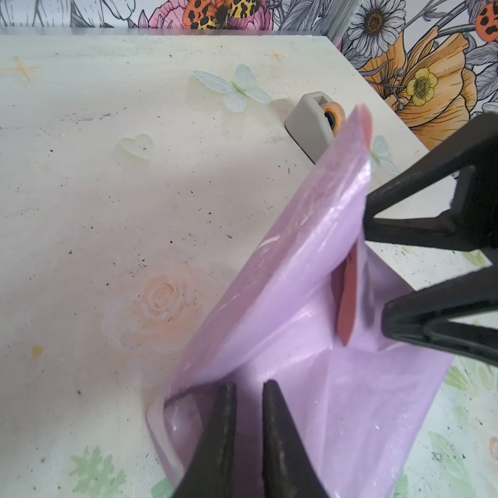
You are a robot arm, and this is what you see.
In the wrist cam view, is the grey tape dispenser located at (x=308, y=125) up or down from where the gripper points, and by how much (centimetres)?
Should be 4.7 cm up.

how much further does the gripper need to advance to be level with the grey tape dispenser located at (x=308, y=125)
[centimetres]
Looks like 34.2 cm.

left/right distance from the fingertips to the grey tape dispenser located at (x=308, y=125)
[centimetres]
It comes to 8.3 cm to the right.

